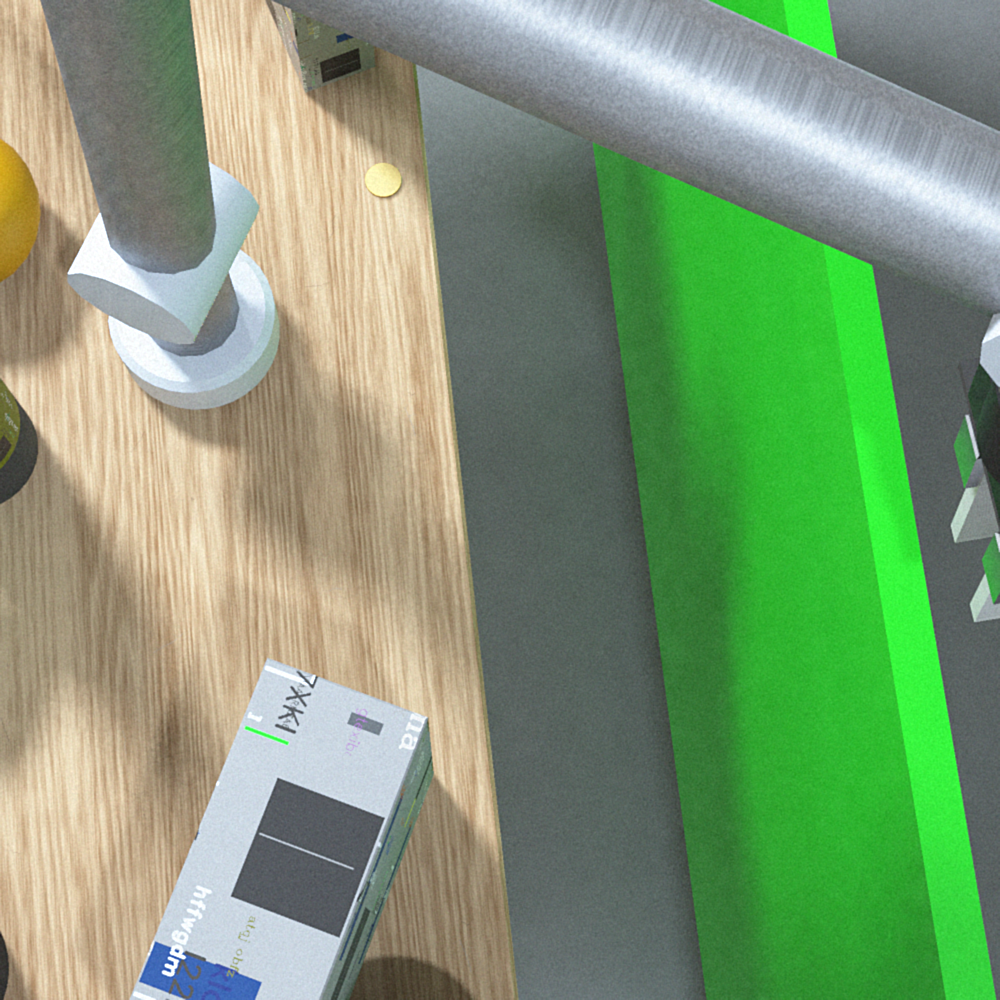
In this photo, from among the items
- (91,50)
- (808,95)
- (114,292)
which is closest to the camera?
(808,95)

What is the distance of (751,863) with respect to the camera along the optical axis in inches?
47.31

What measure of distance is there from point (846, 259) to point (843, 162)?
351mm

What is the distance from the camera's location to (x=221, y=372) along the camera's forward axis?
0.886 meters

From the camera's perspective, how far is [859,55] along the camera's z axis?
5.541ft

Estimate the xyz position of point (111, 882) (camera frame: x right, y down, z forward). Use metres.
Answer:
(-0.177, 0.174, 0.861)

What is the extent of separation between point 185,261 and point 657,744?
0.853m

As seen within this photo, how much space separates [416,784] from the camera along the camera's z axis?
0.766 meters

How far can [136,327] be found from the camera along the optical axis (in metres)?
0.829

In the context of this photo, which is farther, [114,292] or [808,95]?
[114,292]

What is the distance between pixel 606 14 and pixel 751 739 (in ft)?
2.407

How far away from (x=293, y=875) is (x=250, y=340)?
0.305 m

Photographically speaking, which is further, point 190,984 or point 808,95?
point 190,984

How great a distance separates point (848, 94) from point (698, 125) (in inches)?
1.57

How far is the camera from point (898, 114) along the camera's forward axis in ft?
1.618

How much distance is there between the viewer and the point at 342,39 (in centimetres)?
92.3

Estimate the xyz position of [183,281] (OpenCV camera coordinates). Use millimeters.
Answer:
(-132, -91, 786)

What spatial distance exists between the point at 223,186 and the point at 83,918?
33.5 cm

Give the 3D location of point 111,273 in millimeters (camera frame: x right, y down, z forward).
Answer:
(-160, -93, 777)

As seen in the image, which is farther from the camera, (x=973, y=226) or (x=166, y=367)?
(x=166, y=367)

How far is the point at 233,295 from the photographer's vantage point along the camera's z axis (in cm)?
87.1

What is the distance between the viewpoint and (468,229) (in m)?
1.639

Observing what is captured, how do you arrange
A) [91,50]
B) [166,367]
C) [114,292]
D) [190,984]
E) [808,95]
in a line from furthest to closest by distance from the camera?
[166,367] → [114,292] → [190,984] → [91,50] → [808,95]
